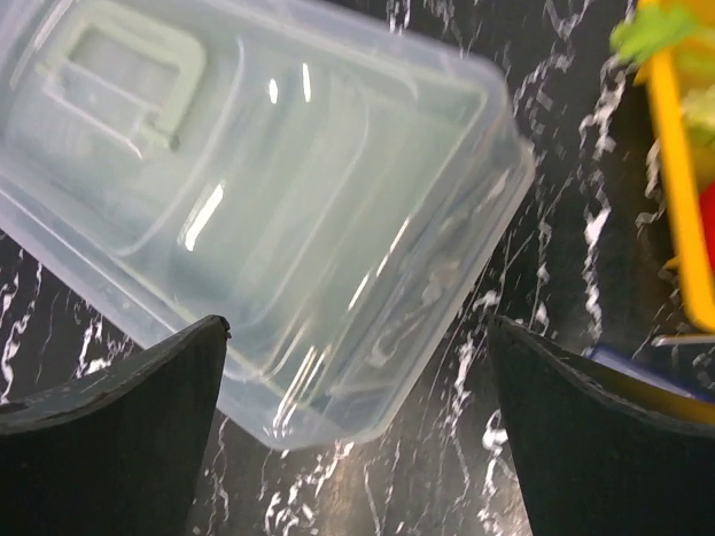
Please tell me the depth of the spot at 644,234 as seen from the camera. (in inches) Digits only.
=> 13.3
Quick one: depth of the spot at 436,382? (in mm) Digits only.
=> 373
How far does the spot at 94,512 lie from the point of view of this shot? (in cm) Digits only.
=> 7.5
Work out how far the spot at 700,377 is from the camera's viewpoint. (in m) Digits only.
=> 0.313
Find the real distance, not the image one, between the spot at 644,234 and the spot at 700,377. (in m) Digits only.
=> 0.109
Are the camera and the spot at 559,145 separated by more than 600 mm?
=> No.
